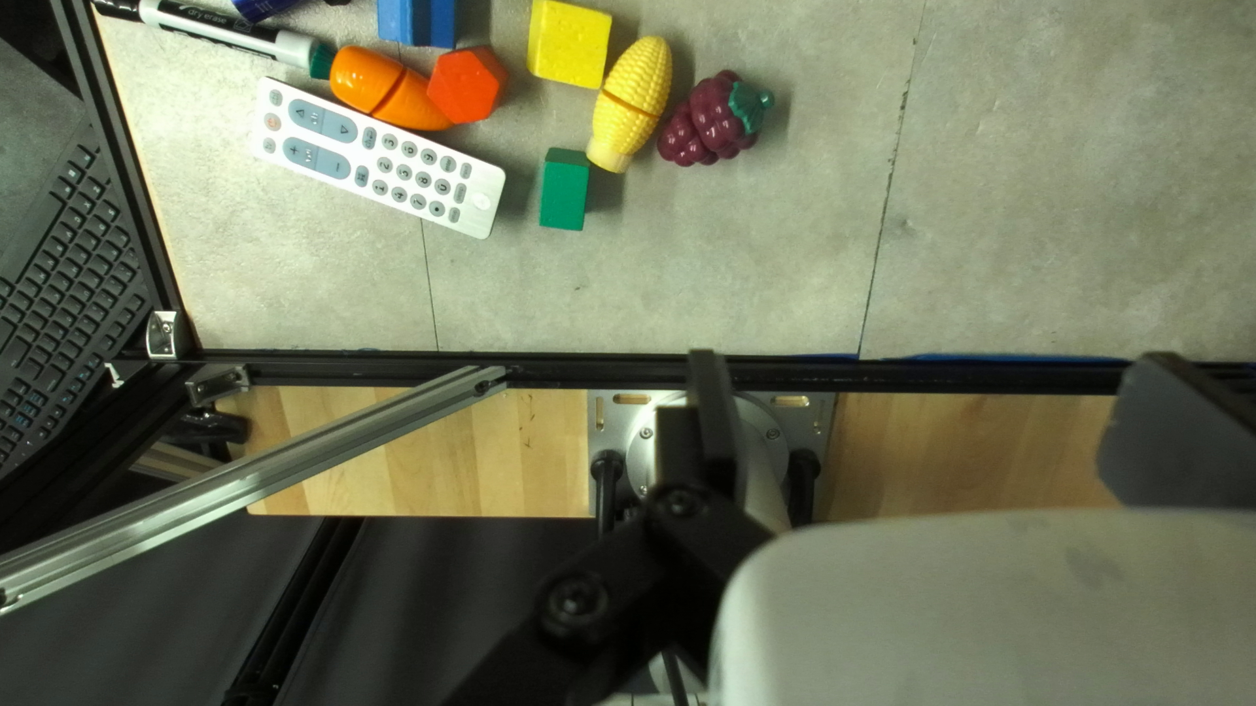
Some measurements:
[request] To crop this photo so the remote stays in but the yellow block near (569, 33) is cut off, which side should I trim from, left or right?
[reply] right
[request] To look directly at the remote, should a person facing the camera head-on turn left or right?
[reply] right
[request] Would a gripper nudging the keyboard near (76, 297) straight to the image's closest side edge push it right or left?
[reply] left
